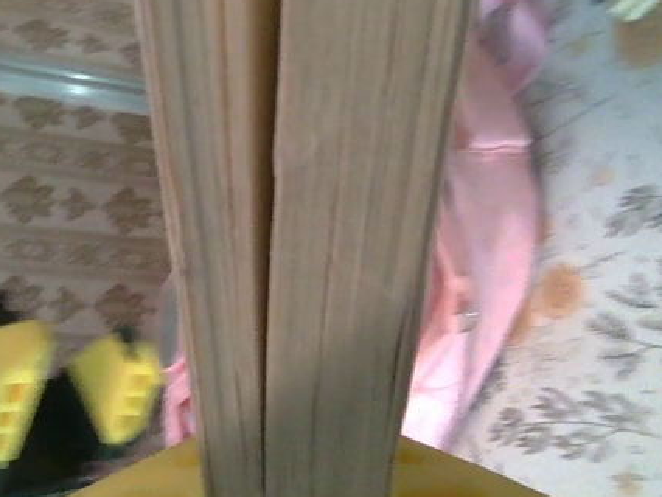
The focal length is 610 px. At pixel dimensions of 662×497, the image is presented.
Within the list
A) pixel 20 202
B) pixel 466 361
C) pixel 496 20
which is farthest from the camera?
pixel 20 202

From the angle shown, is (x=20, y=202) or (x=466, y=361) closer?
(x=466, y=361)

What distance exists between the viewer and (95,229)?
825 millimetres

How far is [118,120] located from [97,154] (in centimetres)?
6.5

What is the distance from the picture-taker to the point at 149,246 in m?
0.854

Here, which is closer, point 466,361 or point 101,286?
point 466,361

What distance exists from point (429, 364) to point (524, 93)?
17.3 cm

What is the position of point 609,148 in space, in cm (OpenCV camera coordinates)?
(14.1, -5.1, 31.5)

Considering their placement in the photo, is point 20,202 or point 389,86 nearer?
point 389,86

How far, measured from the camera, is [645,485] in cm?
28.5

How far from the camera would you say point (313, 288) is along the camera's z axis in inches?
2.01

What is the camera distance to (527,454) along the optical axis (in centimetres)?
34.8

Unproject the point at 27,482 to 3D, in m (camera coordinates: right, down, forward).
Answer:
(-0.148, 0.114, 0.287)

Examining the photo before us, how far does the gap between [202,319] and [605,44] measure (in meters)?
0.332

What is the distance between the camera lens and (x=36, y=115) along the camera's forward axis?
0.825 meters

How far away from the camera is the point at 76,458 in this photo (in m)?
0.317

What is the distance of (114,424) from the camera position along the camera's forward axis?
31.3 cm

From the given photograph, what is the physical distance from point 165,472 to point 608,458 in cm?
28.4

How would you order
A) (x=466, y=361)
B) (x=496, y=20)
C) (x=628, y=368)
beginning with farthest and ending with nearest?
(x=496, y=20), (x=466, y=361), (x=628, y=368)

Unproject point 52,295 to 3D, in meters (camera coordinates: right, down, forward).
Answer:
(-0.369, 0.063, 0.778)

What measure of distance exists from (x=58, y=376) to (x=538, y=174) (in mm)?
301

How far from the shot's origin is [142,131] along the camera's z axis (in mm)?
890

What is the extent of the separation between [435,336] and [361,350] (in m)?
0.285
